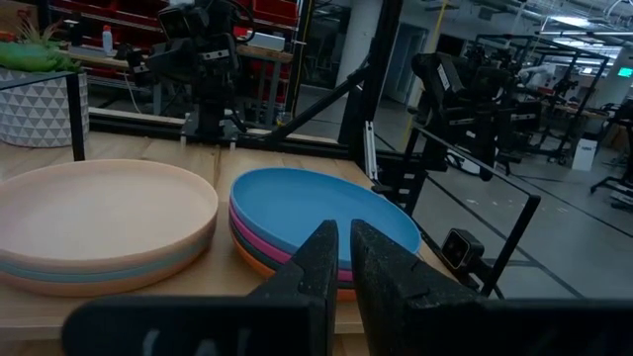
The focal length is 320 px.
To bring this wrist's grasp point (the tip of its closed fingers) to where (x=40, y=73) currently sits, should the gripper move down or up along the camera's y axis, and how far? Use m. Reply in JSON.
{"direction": "up", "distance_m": 0.188}

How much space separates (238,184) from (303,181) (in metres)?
0.098

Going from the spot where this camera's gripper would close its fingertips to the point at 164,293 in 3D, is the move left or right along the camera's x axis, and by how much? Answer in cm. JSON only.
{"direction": "left", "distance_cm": 13.1}

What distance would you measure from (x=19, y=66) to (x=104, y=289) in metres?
0.472

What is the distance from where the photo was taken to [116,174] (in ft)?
1.156

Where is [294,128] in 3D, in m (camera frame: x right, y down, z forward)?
(-0.059, -0.125, 0.763)

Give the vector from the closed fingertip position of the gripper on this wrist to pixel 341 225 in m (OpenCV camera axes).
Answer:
(0.016, 0.032, 0.253)

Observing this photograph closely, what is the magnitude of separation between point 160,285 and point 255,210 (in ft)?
0.382

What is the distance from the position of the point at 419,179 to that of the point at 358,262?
0.768 m

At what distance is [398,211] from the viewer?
36.8 centimetres

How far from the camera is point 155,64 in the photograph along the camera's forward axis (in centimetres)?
49.5

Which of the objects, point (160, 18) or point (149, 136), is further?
point (149, 136)

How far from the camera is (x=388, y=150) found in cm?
86.0

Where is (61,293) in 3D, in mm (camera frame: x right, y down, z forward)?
(-177, 77, 218)

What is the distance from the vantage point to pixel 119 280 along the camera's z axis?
0.225 meters

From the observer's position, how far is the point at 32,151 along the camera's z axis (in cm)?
51.5

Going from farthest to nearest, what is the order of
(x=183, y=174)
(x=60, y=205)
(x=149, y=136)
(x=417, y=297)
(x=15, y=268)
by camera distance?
(x=149, y=136) > (x=183, y=174) > (x=60, y=205) > (x=15, y=268) > (x=417, y=297)

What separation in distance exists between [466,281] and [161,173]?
16.28 inches

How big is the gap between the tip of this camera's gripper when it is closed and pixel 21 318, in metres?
0.238

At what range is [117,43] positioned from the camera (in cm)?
277.6

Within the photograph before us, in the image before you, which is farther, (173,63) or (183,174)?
(173,63)

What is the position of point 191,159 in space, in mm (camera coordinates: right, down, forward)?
(-247, -41, 618)

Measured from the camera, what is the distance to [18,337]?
0.658 ft

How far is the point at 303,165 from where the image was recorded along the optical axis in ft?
2.351

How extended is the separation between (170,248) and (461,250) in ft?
1.209

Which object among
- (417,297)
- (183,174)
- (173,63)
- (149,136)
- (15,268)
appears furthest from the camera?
(149,136)

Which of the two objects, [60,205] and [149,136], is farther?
[149,136]
